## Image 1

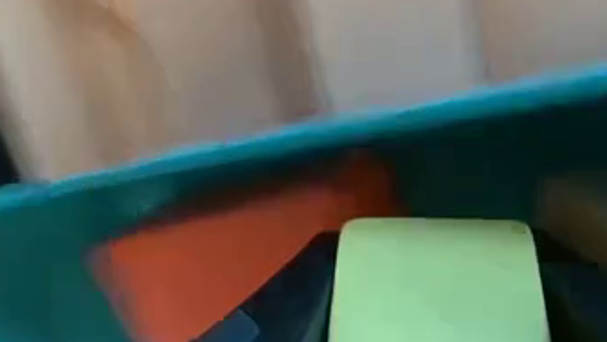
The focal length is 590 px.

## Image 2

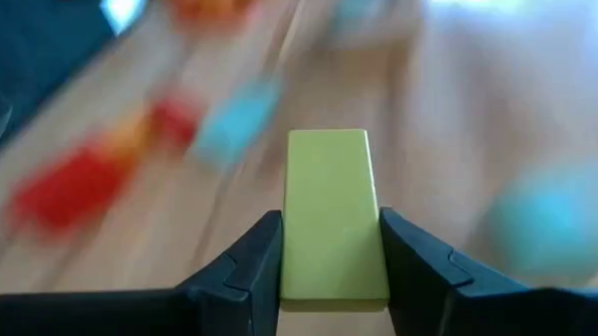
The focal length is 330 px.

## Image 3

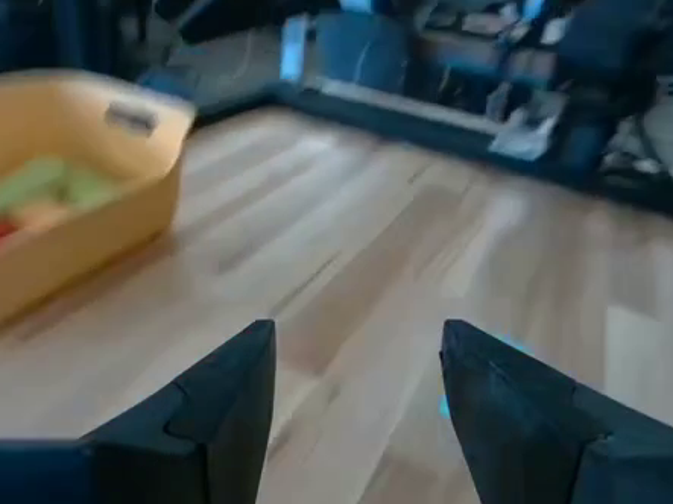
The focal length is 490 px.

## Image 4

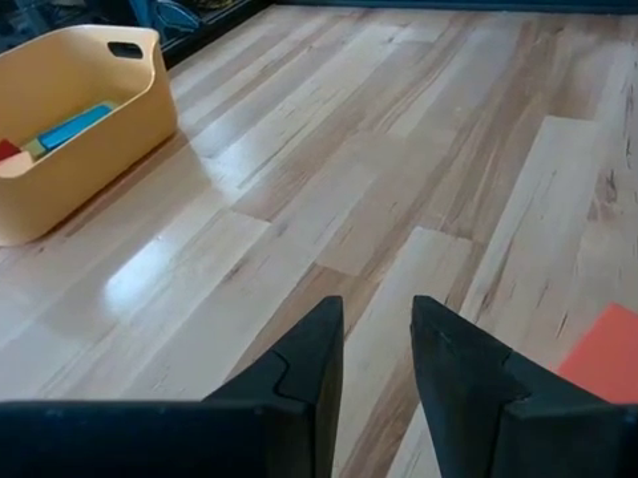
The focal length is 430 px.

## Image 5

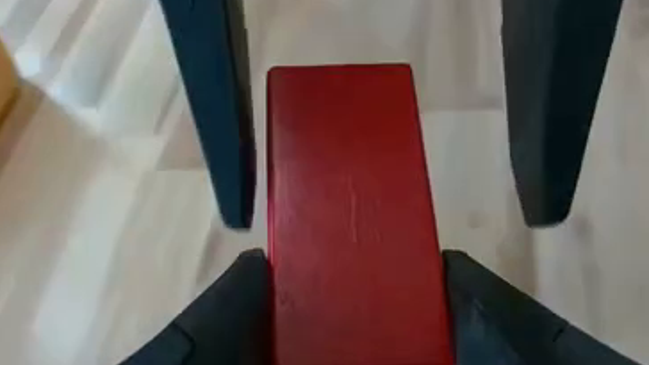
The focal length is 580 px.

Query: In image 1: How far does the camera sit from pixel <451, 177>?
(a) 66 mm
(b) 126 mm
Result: (b) 126 mm
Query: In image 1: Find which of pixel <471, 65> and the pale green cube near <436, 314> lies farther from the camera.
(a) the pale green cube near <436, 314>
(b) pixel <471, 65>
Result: (b) pixel <471, 65>
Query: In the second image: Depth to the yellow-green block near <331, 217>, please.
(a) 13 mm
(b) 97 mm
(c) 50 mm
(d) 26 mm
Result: (b) 97 mm
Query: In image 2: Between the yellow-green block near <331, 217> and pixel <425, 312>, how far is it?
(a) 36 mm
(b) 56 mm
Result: (a) 36 mm
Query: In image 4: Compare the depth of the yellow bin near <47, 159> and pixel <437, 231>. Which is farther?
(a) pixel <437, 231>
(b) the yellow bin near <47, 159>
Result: (b) the yellow bin near <47, 159>
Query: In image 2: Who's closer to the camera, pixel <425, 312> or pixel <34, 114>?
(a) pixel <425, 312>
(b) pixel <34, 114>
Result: (a) pixel <425, 312>
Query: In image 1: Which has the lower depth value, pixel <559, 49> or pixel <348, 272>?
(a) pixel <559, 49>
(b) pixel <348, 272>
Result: (b) pixel <348, 272>
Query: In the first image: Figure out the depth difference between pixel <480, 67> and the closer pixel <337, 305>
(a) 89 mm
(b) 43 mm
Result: (b) 43 mm
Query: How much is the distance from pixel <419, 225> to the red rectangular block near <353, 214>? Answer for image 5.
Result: 11 mm
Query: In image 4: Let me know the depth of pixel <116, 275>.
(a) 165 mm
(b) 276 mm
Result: (b) 276 mm
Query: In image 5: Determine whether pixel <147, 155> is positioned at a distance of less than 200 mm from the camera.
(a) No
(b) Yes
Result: (a) No
